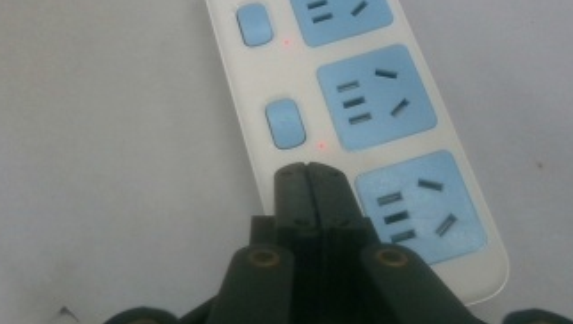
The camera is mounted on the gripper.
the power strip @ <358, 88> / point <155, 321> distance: 0.10 m
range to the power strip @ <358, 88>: 0.14 m
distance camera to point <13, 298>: 0.15 m
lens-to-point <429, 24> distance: 0.17 m
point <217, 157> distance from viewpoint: 0.16 m
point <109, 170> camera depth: 0.16 m
